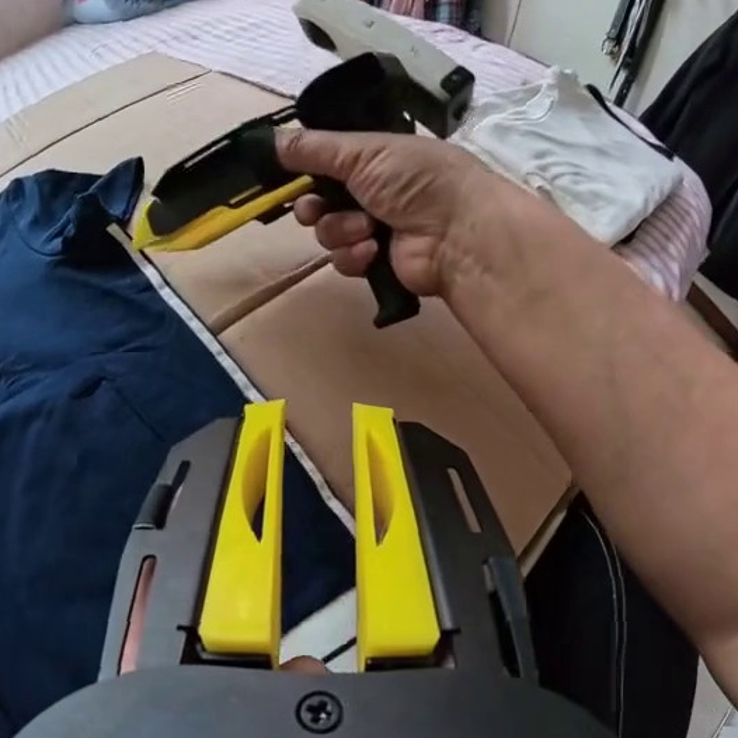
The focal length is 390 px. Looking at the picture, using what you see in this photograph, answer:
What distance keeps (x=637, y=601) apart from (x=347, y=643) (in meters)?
0.284

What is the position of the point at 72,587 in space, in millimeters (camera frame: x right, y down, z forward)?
(-237, 175, 228)

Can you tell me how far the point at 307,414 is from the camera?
346 millimetres

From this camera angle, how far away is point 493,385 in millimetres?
392

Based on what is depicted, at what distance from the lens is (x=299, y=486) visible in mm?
296

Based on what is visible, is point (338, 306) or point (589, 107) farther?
point (589, 107)

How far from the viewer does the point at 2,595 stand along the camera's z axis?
0.673ft

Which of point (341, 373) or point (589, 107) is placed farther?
point (589, 107)

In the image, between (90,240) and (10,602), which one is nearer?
(10,602)

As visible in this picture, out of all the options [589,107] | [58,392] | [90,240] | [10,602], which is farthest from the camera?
[589,107]

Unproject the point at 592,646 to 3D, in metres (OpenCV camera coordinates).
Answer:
(0.223, 0.250, 0.285)

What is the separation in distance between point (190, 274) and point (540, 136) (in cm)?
66.7

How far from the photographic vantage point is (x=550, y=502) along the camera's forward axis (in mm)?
348

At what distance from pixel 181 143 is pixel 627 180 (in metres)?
0.794

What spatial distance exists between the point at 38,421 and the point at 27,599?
0.170m

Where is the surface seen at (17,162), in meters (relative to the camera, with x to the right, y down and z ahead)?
(-0.689, -0.453, 0.537)

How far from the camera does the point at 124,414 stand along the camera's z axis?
0.309m

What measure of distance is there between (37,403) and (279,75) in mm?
826

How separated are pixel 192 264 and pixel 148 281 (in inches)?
2.22

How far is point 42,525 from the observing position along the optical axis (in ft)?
0.810

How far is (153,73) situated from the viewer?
74.3 cm

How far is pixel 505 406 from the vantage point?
0.384 meters

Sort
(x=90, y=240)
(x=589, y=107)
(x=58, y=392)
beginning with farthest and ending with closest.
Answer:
1. (x=589, y=107)
2. (x=90, y=240)
3. (x=58, y=392)
